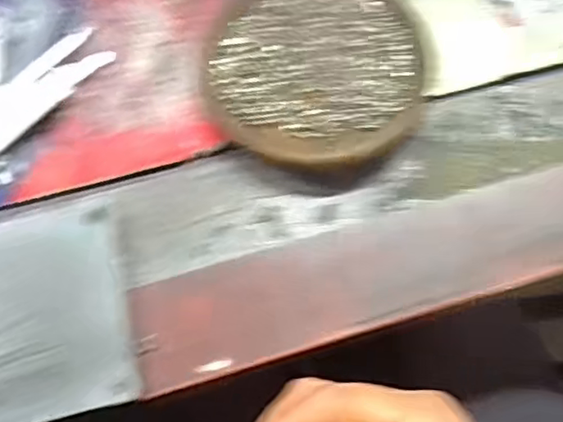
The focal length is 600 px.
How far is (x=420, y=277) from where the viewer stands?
10.88 inches

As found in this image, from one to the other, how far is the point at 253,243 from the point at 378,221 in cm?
6.1

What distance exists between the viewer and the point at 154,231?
11.44 inches

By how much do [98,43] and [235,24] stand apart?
0.07 meters

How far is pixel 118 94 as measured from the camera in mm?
315

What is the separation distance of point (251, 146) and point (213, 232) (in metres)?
0.05

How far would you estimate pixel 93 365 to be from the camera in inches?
10.50

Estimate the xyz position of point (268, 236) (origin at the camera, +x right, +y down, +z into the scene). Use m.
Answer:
(-0.006, 0.012, 0.293)

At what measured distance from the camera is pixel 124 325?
0.27 meters

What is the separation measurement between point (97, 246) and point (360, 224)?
125 mm

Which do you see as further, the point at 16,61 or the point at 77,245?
the point at 16,61

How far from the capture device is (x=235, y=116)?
0.30 meters

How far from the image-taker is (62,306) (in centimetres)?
27.8

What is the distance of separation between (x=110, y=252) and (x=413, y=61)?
176mm

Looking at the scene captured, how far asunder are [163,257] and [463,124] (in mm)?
164

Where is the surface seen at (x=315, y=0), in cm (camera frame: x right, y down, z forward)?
(1.8, -11.3, 32.2)

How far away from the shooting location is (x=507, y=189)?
11.53 inches

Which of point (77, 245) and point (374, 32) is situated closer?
point (77, 245)

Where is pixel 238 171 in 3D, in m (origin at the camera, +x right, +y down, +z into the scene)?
(-0.022, -0.020, 0.301)

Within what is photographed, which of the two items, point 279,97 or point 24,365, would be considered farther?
point 279,97

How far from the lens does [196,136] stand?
0.30 metres
